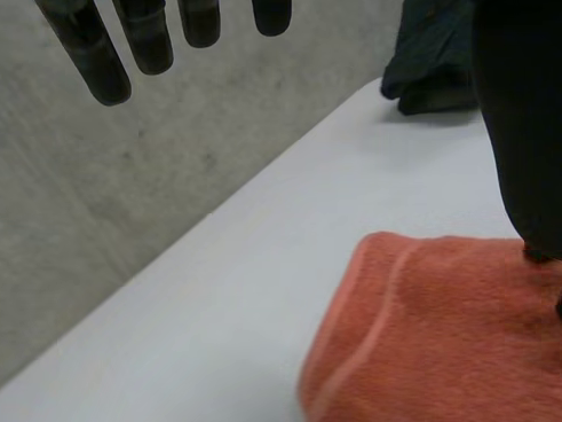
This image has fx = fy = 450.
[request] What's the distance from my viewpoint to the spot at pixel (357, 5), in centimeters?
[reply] Maybe 94.2 centimeters.
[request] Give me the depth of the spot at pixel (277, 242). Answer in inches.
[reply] The depth is 21.5 inches.
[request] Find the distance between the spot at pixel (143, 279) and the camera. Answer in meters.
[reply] Its depth is about 0.650 meters.
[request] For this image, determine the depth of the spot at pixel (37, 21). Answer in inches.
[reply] 22.7 inches from the camera.
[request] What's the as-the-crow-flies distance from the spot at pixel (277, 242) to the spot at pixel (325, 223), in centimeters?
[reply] roughly 6.4 centimeters
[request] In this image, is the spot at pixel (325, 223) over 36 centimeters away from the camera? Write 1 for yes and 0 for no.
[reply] 1
